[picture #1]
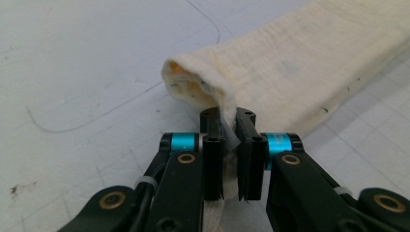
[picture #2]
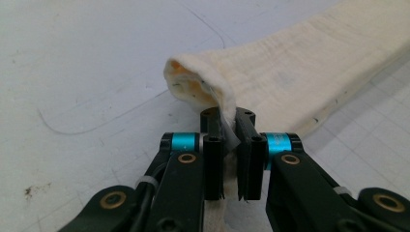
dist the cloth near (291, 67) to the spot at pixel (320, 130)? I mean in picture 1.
45 millimetres.
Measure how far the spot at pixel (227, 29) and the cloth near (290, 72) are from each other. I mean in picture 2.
70 millimetres.
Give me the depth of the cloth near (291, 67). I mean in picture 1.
139 millimetres.
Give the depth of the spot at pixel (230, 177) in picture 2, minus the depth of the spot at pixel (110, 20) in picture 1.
-87 millimetres.
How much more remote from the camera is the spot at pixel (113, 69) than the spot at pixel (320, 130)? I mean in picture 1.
32 millimetres.
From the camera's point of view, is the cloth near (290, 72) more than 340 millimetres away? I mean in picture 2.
No.
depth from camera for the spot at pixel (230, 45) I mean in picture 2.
173 millimetres.
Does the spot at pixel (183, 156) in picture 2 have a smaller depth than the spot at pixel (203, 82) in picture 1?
Yes.
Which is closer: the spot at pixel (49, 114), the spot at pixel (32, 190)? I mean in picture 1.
The spot at pixel (32, 190).
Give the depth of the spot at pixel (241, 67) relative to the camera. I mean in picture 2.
153 millimetres.
